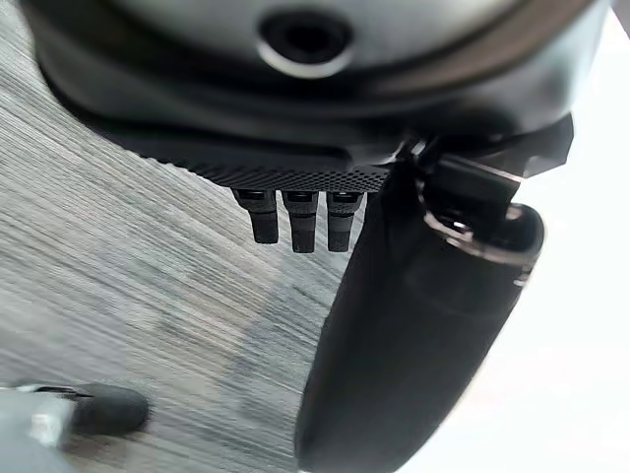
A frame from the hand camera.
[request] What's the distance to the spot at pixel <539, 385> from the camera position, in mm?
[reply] approximately 192 millimeters
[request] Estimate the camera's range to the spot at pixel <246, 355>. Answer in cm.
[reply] approximately 58.4 centimeters
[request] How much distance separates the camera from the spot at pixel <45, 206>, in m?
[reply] approximately 0.478 meters
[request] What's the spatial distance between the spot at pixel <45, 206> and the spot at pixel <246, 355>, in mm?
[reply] approximately 417 millimeters
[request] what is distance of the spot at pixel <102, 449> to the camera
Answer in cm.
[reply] approximately 45.2 centimeters
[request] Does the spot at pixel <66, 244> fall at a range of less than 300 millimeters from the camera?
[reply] no
